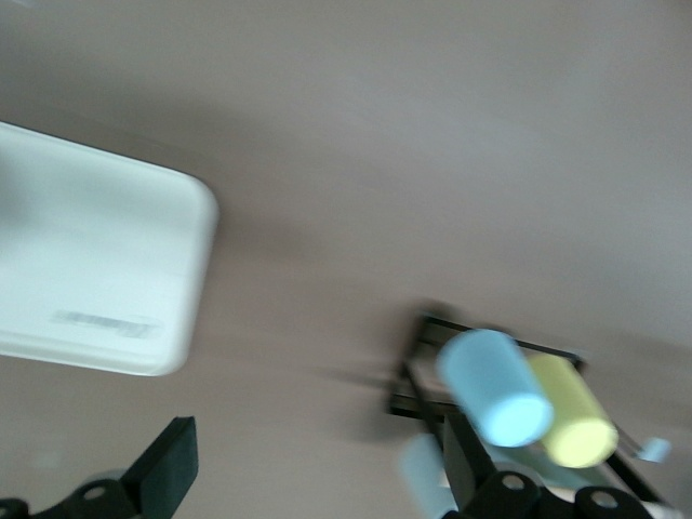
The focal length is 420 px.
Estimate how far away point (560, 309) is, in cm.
50.9
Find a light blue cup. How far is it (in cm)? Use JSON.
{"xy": [487, 373], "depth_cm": 36.2}
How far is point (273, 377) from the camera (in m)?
0.480
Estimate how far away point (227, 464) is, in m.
0.513
